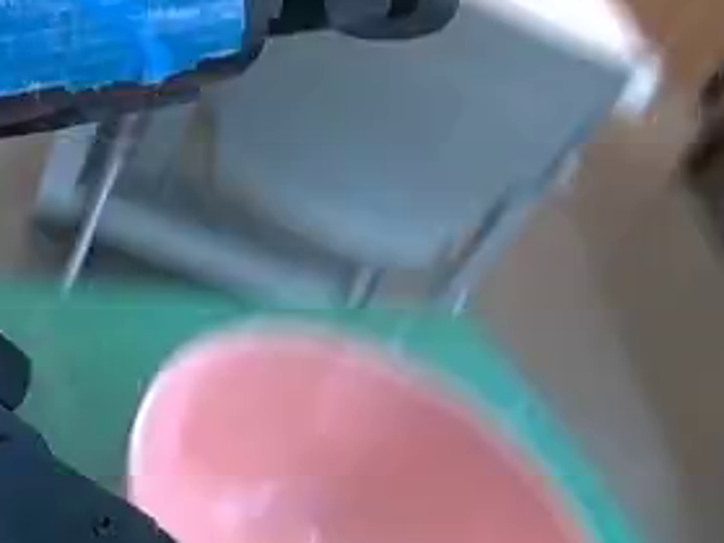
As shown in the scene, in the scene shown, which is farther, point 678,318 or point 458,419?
point 678,318

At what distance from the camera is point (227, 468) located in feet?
1.450

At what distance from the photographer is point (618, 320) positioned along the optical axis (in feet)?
7.053

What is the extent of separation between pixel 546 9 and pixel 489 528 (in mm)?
751

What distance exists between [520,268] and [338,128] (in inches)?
41.53

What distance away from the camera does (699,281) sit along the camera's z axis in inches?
98.18

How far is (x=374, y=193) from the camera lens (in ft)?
3.850

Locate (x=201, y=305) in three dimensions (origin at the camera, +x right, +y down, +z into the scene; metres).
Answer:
(-0.092, 0.019, 0.575)

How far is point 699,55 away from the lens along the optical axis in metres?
3.085

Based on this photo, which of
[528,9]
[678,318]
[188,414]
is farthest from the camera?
[678,318]

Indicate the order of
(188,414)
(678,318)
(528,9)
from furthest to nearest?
1. (678,318)
2. (528,9)
3. (188,414)

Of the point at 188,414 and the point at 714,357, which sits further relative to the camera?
the point at 714,357

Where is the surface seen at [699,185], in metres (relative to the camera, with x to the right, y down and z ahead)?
(0.917, -0.237, 2.882)

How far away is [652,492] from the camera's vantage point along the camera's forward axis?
1.745 m

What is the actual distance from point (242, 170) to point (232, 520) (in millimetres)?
803

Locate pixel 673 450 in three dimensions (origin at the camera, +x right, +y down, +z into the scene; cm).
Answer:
(54.6, 31.5, 187.3)

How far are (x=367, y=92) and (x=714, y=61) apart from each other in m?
2.237

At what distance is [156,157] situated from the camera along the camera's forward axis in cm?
148.9

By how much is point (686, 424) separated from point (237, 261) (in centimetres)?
92.6

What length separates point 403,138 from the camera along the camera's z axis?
112.9 centimetres

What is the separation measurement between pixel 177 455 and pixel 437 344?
278mm

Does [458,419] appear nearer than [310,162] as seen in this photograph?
Yes

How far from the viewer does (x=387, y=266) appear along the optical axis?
123.9cm
